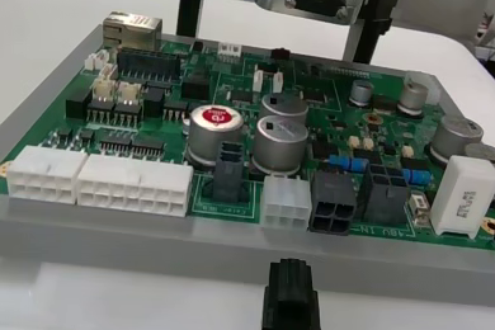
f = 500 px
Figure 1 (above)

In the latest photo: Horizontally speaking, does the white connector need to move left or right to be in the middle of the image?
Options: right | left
right
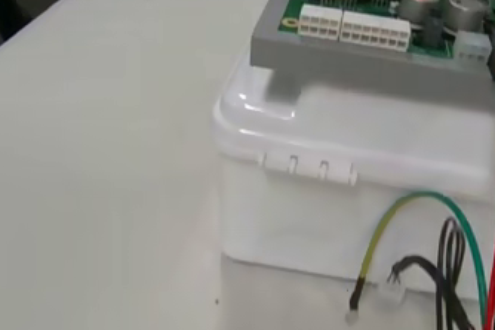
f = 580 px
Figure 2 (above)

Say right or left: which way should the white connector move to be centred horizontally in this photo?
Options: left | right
left
